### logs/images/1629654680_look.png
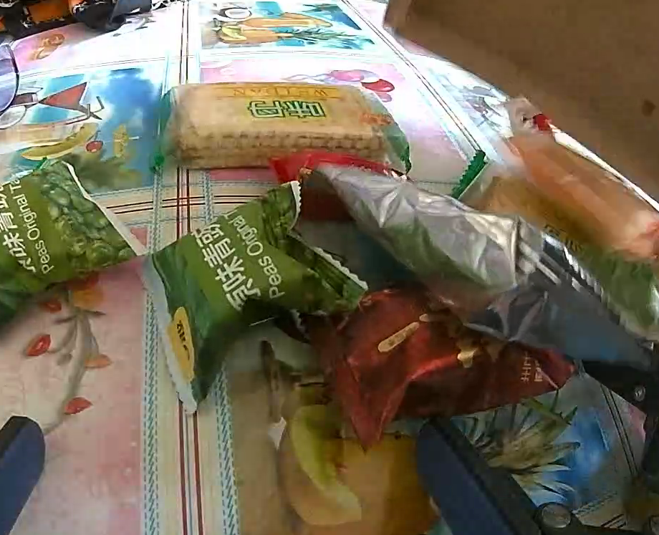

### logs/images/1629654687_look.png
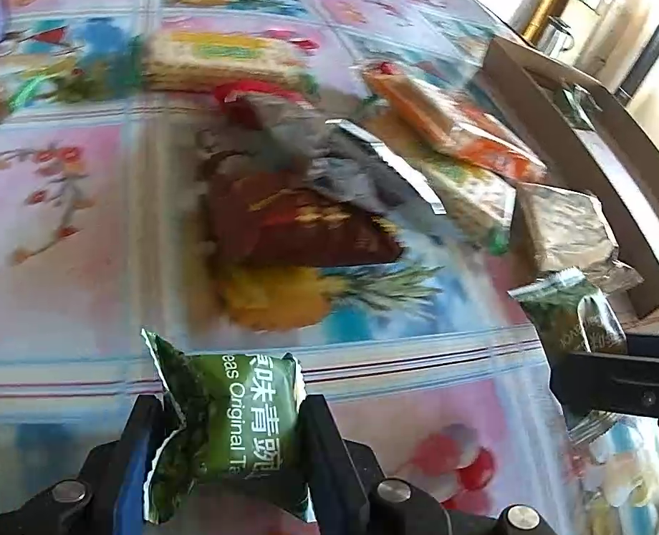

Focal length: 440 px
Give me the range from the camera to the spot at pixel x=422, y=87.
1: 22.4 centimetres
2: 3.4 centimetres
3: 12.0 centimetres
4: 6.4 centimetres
1
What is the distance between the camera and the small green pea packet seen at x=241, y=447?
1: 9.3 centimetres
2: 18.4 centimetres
1
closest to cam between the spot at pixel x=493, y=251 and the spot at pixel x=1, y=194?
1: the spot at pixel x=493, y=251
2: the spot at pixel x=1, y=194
2
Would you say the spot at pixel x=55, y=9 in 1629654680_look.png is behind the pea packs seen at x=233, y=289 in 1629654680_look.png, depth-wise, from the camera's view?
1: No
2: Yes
2
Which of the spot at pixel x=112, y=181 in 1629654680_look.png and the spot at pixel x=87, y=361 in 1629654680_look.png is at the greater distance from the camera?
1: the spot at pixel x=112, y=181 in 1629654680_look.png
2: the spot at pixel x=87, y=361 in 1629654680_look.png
1
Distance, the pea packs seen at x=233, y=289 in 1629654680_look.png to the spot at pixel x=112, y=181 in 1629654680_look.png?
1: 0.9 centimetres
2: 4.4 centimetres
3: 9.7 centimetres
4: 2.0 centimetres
3
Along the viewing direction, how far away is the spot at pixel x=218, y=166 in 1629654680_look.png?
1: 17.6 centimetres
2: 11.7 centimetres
1
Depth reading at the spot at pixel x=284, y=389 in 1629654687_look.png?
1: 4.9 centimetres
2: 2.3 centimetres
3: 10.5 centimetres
3
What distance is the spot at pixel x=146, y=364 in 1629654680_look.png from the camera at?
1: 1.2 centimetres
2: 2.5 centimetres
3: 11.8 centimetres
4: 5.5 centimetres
3
